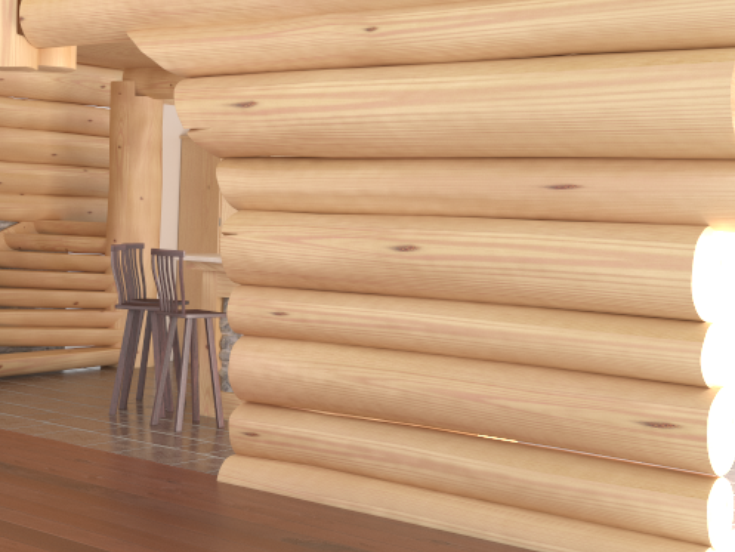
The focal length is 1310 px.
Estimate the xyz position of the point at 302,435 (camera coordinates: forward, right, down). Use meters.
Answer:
(7.61, -0.38, 0.92)

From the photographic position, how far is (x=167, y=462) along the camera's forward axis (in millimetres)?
8351

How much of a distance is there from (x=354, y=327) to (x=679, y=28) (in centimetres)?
237

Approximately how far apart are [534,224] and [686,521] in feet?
5.26

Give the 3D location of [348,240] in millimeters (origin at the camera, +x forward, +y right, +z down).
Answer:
(7384, -109, -199)

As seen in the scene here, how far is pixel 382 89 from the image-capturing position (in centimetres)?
722

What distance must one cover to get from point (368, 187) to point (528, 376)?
4.67 ft

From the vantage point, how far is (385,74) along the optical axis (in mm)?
7278

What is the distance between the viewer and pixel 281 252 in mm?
7642

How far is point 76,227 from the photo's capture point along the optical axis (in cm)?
1360

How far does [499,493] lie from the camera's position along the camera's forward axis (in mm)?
6884

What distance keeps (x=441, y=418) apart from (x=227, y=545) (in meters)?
1.38

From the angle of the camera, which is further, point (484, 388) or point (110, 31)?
point (110, 31)

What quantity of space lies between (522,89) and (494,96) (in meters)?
0.16

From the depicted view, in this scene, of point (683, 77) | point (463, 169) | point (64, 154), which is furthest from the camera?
point (64, 154)

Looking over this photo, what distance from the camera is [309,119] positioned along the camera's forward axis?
7.47 m

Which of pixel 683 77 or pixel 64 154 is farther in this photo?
pixel 64 154

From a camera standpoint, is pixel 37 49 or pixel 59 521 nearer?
pixel 59 521

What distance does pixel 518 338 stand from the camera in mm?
6795

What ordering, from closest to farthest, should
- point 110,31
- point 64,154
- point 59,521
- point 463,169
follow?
point 59,521 < point 463,169 < point 110,31 < point 64,154

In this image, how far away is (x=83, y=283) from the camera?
13.1 meters

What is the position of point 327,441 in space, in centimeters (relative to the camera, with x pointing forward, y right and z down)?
(750, -23, 94)

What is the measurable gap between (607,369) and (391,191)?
5.15 feet
